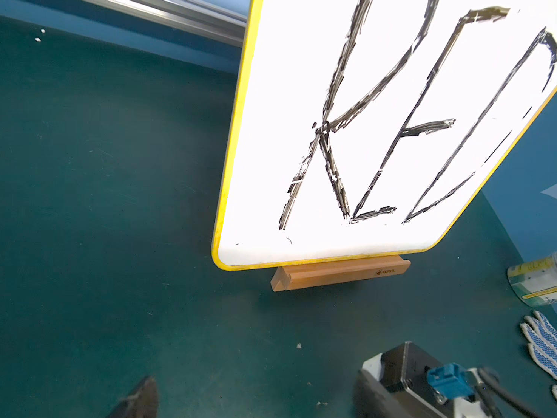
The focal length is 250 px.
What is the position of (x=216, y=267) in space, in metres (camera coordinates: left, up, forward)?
(0.072, -0.064, 0.285)

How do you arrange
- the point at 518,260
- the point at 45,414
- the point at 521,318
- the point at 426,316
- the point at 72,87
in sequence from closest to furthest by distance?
the point at 45,414, the point at 72,87, the point at 426,316, the point at 521,318, the point at 518,260

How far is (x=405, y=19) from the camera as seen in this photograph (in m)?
0.186

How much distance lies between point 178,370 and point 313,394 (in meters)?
0.147

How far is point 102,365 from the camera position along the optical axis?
199mm

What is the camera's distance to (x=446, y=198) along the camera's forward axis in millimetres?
323

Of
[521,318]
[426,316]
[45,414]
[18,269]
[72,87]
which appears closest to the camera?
[45,414]

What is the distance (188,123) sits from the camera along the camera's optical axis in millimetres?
367

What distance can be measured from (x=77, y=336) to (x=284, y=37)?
0.272 meters

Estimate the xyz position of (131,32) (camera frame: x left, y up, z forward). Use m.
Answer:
(0.222, 0.247, 0.380)

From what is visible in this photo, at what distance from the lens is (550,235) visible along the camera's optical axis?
0.575 m

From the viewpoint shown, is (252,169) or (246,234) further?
(246,234)

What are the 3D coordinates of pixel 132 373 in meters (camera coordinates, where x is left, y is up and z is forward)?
(0.131, -0.137, 0.206)

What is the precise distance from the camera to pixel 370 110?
0.696 ft

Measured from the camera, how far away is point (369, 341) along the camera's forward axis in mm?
332

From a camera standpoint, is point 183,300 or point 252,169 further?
point 183,300

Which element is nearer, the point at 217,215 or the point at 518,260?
the point at 217,215

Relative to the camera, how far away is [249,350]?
260 millimetres

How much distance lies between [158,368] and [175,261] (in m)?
0.098

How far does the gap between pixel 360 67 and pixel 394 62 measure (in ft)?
0.094

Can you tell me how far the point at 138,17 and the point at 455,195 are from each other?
48.6 cm

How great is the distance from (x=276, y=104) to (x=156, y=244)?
0.625 ft

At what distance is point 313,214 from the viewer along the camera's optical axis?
24.8 cm
